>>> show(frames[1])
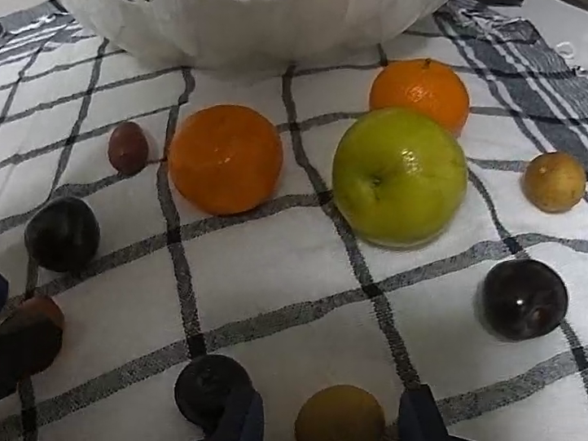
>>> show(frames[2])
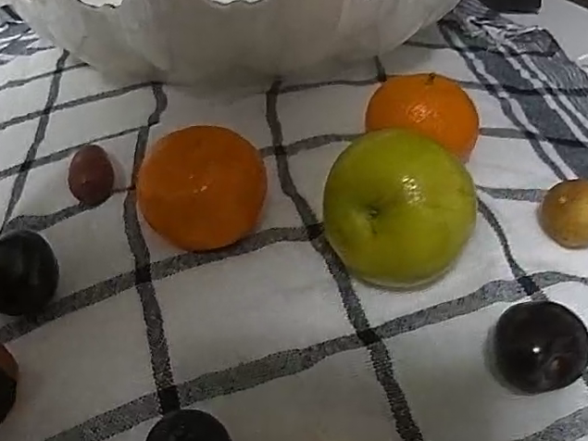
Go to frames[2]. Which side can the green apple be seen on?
Right.

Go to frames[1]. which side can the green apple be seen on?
Right.

